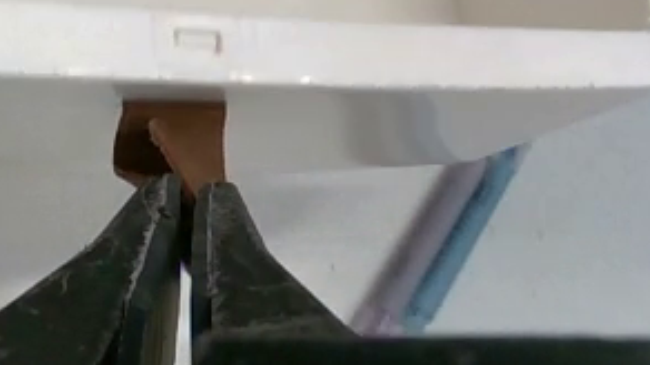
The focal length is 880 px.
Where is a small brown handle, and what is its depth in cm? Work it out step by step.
Location: (172, 143)
Endpoints: (114, 148), (223, 148)
Span in the image = 223 − 114 = 109 px
Physical span ≈ 2.1 cm
Distance = focal length × physical span / span in the image = 880 × 2.1 / 109 = 17.0 cm
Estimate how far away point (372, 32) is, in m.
0.166
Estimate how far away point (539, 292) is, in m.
0.349
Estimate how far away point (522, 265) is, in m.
0.350
